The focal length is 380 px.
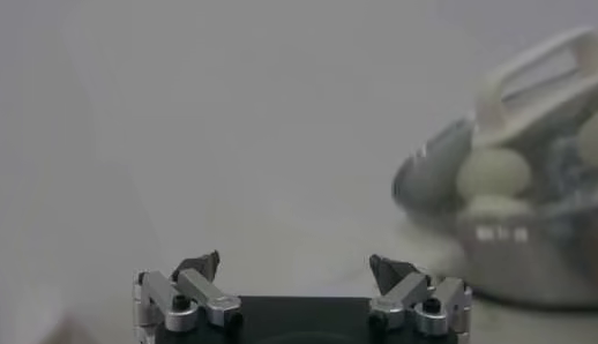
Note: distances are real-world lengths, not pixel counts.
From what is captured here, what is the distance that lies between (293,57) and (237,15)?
0.306 feet

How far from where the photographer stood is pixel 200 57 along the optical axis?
510mm

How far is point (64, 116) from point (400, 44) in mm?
479

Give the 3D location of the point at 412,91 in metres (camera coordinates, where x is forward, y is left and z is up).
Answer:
(0.512, -0.151, 0.107)

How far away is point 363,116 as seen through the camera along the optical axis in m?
0.52

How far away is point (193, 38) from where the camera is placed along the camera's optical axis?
505 mm

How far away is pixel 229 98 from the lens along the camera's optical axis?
0.52 meters

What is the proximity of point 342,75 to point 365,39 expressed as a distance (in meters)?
0.06

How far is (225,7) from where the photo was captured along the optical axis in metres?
0.50

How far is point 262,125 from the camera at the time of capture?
52.5 cm

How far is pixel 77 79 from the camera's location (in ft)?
1.69

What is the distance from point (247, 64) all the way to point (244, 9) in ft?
0.23

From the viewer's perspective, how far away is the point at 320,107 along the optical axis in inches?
20.43

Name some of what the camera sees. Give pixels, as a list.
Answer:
- baozi [493, 171]
- steamer [523, 248]

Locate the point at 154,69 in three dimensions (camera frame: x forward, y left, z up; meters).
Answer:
(0.513, 0.201, 0.141)
